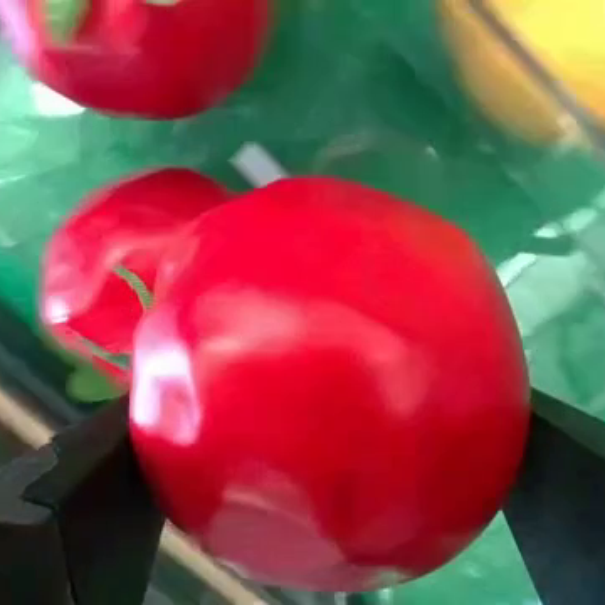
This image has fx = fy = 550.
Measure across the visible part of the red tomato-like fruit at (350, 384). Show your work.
True span ≈ 5.7 cm
Opposite edges: (133, 384), (526, 384)
Span in the image = 526 − 133 = 393 px
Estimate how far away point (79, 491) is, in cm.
6.3
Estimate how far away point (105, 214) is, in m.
0.133
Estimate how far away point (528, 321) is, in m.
0.177
